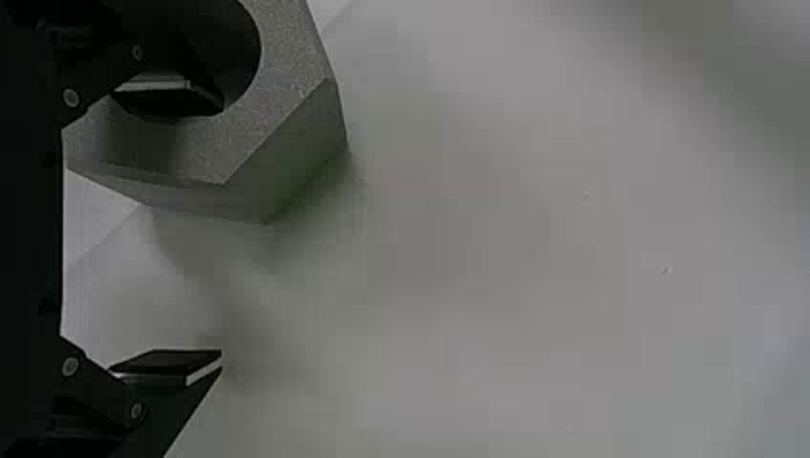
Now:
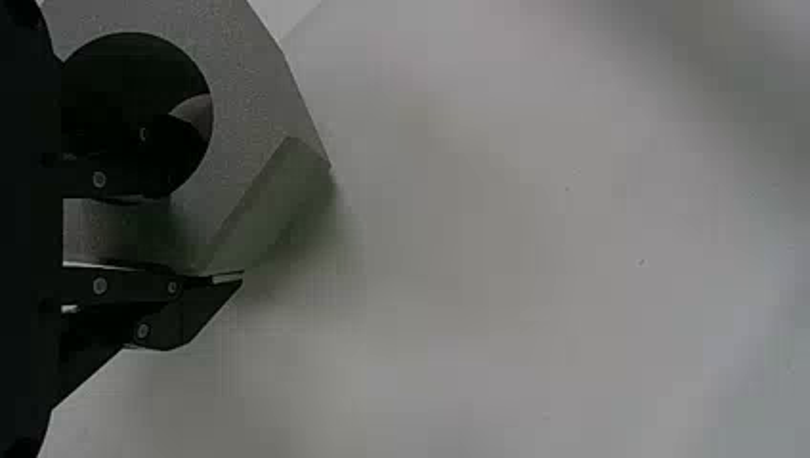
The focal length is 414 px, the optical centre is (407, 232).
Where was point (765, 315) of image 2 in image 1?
[792, 325]
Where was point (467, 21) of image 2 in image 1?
[479, 32]
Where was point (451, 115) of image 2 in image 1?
[465, 125]
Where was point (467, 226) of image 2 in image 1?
[483, 236]
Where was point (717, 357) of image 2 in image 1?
[743, 369]
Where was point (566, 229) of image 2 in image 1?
[584, 239]
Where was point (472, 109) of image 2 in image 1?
[486, 119]
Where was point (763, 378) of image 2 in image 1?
[793, 391]
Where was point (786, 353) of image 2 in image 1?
out of view
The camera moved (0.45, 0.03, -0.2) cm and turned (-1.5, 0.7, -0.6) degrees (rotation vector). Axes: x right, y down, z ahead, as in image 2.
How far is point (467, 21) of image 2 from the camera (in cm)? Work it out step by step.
In image 1: (479, 32)
Lens distortion: small
Without the rotation = (479, 32) rotated by (1.5, -0.7, 0.6) degrees = (477, 20)
Disparity in x = 477 - 467 = 10 px
Pixels from centre = 477 - 407 = 70 px
Depth = (focal length * move right - pixels from centre * move ahead) / disparity = (414 * 0.45 - 70 * (-0.2)) / 10 = (186.3 - (-14)) / 10 = 200.3 / 10 = 20.0 cm
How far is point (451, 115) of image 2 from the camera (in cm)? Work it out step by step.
In image 1: (465, 125)
Lens distortion: small
Without the rotation = (465, 125) rotated by (1.5, -0.7, 0.6) degrees = (461, 114)
Disparity in x = 461 - 451 = 10 px
Pixels from centre = 461 - 407 = 54 px
Depth = (focal length * move right - pixels from centre * move ahead) / disparity = (414 * 0.45 - 54 * (-0.2)) / 10 = (186.3 - (-10.8)) / 10 = 197.1 / 10 = 19.7 cm
